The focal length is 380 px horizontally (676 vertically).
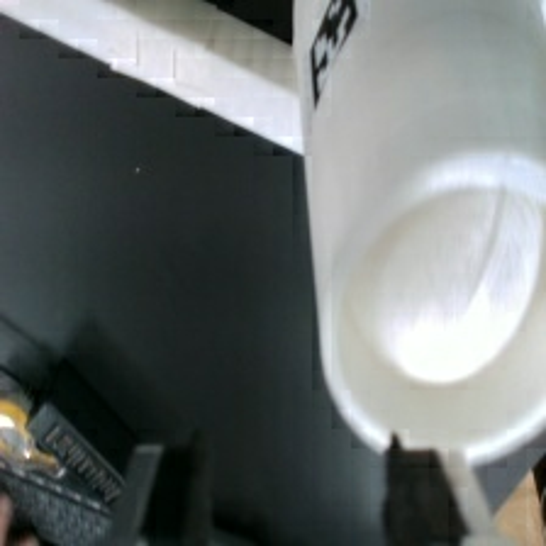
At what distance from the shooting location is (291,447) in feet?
1.31

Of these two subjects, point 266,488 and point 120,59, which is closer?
point 120,59

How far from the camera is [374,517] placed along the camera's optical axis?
0.43 m

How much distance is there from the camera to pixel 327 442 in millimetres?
388

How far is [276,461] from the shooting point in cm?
41.3

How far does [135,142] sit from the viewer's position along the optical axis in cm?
27.1

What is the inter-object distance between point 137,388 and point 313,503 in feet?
0.67

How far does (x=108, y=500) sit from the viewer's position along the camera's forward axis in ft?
1.38

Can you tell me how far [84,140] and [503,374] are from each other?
27.1 centimetres

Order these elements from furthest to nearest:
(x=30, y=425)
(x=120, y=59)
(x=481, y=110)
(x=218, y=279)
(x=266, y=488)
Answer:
(x=266, y=488) > (x=30, y=425) > (x=218, y=279) > (x=120, y=59) > (x=481, y=110)

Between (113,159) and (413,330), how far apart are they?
9.37 inches

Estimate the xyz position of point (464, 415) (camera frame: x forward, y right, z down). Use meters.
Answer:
(0.106, 0.052, 0.023)

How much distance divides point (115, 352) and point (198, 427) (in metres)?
0.09

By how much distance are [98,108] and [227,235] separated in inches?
3.97

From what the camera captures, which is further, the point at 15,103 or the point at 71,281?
the point at 71,281

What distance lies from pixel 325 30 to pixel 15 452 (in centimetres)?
45.0

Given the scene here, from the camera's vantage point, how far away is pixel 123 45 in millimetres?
208

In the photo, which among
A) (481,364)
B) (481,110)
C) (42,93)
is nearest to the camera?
(481,110)

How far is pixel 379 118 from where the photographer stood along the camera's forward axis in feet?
0.29

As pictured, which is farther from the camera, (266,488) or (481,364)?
(266,488)

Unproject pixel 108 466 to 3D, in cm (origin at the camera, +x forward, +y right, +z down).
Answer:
(39.5, -17.2, 11.4)

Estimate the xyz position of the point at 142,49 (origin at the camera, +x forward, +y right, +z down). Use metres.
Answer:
(0.208, -0.072, -0.066)

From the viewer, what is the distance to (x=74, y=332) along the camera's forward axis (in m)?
0.37
